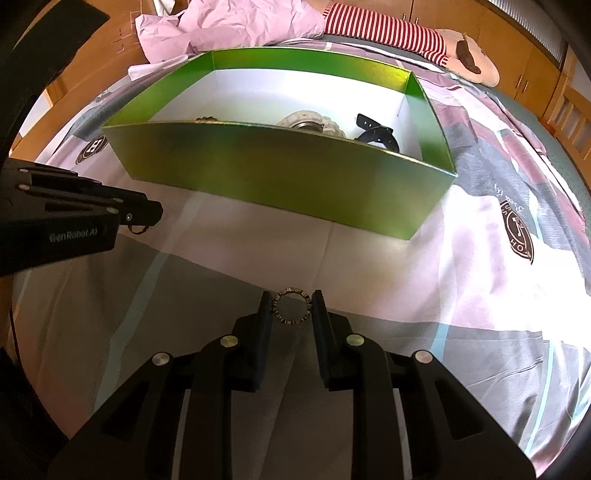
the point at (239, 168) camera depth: 6 inches
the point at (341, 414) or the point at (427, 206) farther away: the point at (427, 206)
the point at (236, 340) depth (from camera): 3 inches
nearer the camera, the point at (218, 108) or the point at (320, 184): the point at (320, 184)
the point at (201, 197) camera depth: 7 inches
